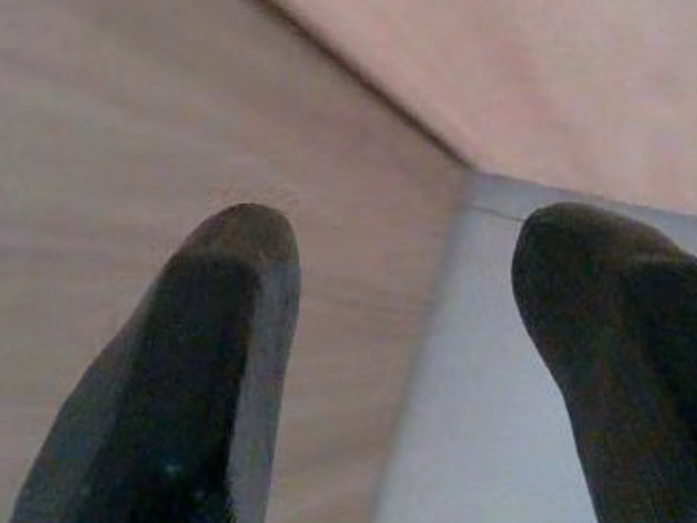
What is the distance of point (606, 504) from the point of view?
8.3 centimetres

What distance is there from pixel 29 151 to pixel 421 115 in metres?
0.304

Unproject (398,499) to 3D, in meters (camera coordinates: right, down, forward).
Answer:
(0.049, 0.225, 0.753)

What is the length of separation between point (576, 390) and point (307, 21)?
1.098ft

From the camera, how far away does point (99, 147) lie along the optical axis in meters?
0.333

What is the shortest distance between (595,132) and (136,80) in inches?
10.36

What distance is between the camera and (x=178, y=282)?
7.3 centimetres

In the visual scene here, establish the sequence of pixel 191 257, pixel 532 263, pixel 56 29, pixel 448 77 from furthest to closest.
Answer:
pixel 448 77 → pixel 56 29 → pixel 532 263 → pixel 191 257

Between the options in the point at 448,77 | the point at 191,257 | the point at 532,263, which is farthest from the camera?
the point at 448,77

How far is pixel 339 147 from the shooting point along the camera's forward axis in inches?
19.57

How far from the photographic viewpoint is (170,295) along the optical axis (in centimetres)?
7.2

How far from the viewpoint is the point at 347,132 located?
50.0cm

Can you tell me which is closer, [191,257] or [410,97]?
[191,257]

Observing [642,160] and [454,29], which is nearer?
[454,29]

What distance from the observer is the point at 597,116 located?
41.0 centimetres

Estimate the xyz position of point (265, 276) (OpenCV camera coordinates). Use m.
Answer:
(-0.008, 0.001, 0.076)

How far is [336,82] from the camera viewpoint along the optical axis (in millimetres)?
469

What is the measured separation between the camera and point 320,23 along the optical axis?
15.13 inches

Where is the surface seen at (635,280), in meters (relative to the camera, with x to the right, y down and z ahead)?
(0.027, 0.002, 0.071)

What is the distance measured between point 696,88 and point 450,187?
0.377 m

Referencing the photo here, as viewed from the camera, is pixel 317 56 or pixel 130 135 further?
pixel 317 56

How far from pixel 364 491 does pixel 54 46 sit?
0.558 m
